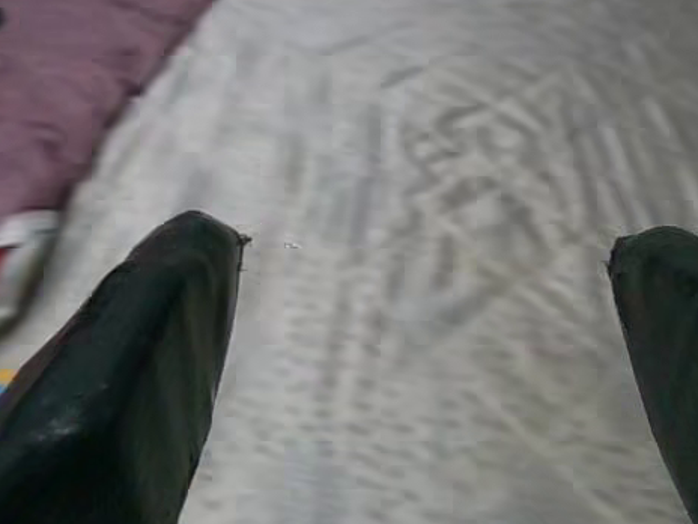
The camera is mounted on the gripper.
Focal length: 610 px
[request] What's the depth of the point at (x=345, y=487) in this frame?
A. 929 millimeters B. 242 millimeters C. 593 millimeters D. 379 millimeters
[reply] D. 379 millimeters
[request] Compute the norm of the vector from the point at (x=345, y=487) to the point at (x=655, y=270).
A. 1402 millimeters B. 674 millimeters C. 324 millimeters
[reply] C. 324 millimeters
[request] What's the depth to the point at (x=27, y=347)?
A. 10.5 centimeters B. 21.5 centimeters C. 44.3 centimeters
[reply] C. 44.3 centimeters
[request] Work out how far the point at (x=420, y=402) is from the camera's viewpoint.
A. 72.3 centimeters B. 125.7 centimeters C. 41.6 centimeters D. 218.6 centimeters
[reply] C. 41.6 centimeters
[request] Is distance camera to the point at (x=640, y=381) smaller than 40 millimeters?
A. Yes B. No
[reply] B. No
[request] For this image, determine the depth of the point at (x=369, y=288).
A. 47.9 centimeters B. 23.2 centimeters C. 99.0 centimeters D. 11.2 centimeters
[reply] A. 47.9 centimeters
